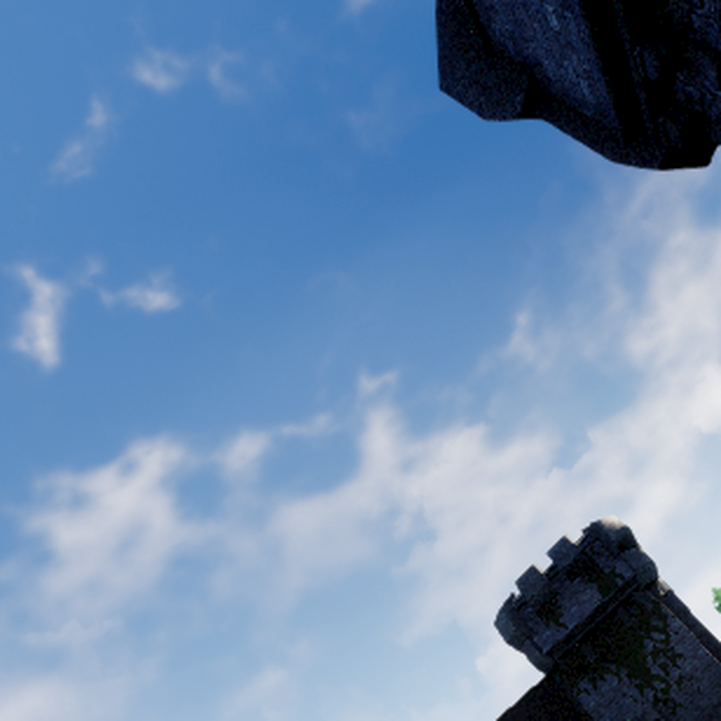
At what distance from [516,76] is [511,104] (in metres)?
0.33

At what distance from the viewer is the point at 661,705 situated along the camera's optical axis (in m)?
31.3

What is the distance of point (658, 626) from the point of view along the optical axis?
3285cm

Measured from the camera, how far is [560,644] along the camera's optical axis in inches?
1344

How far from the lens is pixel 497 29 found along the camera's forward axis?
30.3 ft

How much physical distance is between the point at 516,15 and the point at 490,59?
135 centimetres

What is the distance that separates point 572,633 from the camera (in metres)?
34.1

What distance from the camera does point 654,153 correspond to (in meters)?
8.20

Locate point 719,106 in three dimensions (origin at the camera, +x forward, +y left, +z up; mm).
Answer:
(7265, -3534, 2427)

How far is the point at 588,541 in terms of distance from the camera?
3557cm

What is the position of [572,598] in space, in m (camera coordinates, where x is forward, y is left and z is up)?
(34.84, -10.46, -11.59)

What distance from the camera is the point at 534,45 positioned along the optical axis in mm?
8695

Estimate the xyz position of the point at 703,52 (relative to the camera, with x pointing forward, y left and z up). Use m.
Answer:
(6.69, -3.09, 2.70)

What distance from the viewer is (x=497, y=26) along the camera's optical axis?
918cm

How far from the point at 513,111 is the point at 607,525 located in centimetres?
2978
